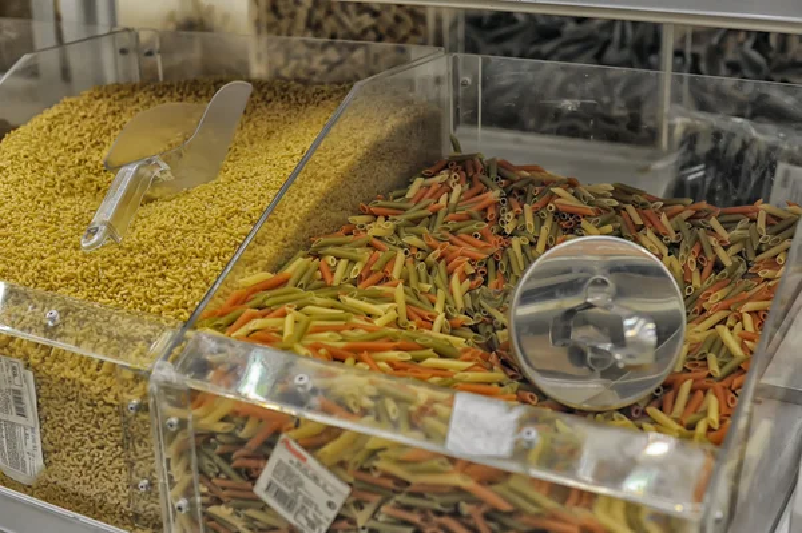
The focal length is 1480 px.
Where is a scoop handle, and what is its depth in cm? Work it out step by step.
Location: (120, 203)
Edges: (87, 250), (153, 158)
Size in pixels = √((153 − 87)² + (250 − 158)²) = 113 px
True size ≈ 11.2 cm
Depth = focal length × true size ÷ size in pixels = 1480 × 11.2 ÷ 113 = 146.7 cm
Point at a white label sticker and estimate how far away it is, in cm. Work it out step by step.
Location: (483, 426)
Edges: (449, 424), (517, 428)
Size in pixels = √((517 − 449)² + (428 − 424)²) = 68 px
True size ≈ 5.1 cm
Depth = focal length × true size ÷ size in pixels = 1480 × 5.1 ÷ 68 = 111.0 cm
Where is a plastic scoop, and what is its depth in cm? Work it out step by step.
Location: (598, 323)
Edges: (515, 357), (679, 290)
Size in pixels = √((679 − 515)² + (357 − 290)²) = 177 px
True size ≈ 14.2 cm
Depth = focal length × true size ÷ size in pixels = 1480 × 14.2 ÷ 177 = 118.7 cm
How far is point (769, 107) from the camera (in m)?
1.46
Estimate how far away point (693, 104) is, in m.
1.50
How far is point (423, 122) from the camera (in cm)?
159.5
